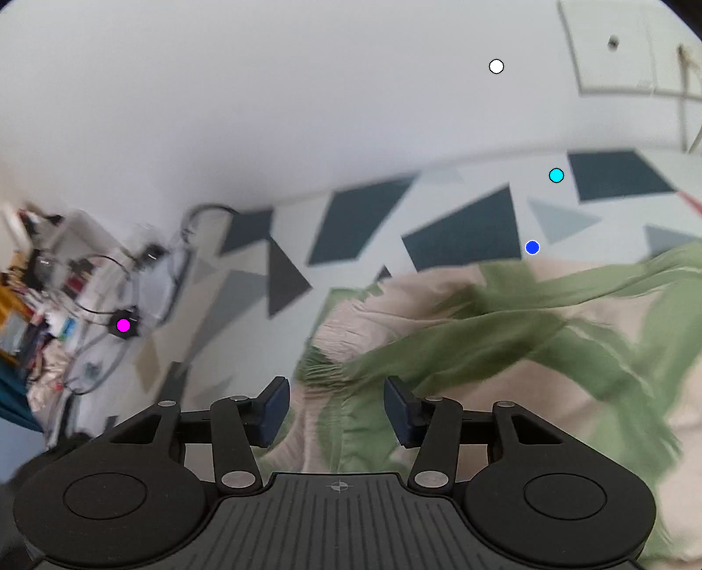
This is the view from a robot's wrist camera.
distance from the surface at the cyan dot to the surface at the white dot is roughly 11 cm
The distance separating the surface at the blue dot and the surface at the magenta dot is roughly 59 cm.
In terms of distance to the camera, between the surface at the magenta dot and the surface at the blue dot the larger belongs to the surface at the magenta dot.
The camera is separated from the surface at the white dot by 20 cm.
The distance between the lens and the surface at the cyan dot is 22 cm.
